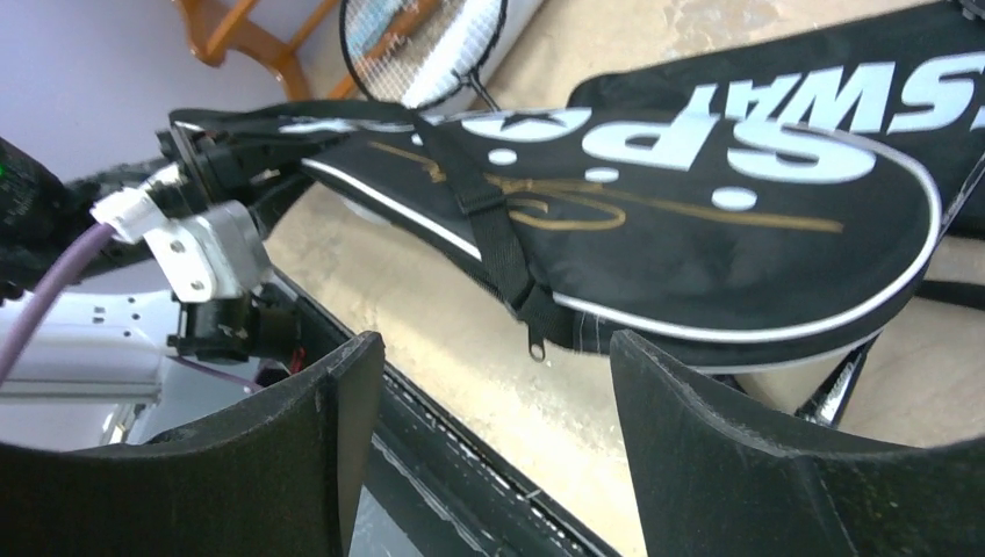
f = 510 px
sideways alignment to the bag @ (730, 237): right by 10.0 centimetres
fingertips to the bag @ (730, 237) along approach axis: 7.1 centimetres
